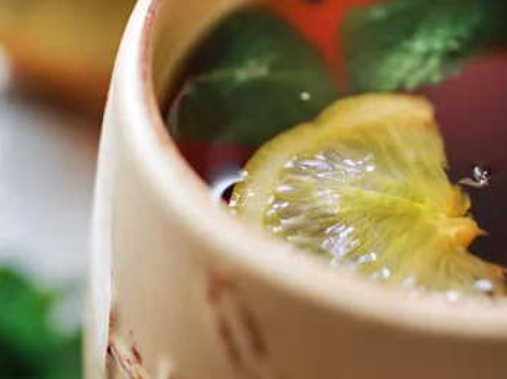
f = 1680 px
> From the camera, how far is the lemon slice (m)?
0.209
